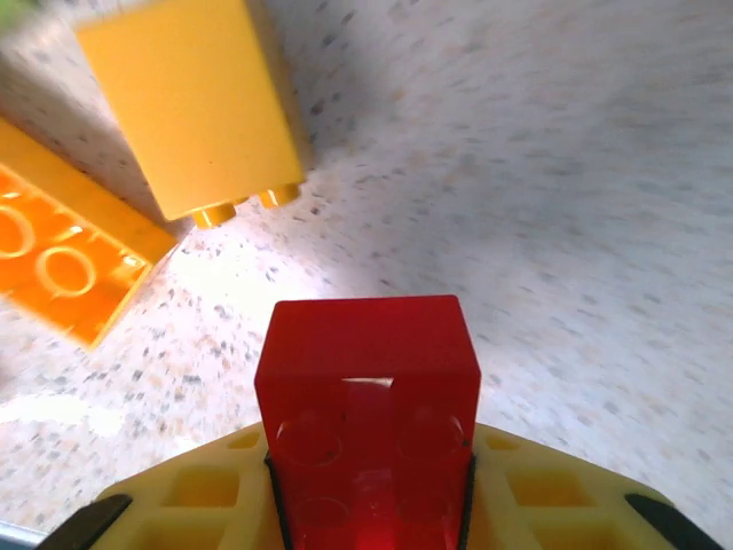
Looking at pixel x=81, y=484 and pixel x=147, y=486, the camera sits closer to pixel x=147, y=486.
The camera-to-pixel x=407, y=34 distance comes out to 11.0 cm.
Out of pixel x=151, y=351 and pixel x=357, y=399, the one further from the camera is pixel x=151, y=351.
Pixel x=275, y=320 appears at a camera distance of 7.3 cm.
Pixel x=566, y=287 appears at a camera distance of 14.1 cm.
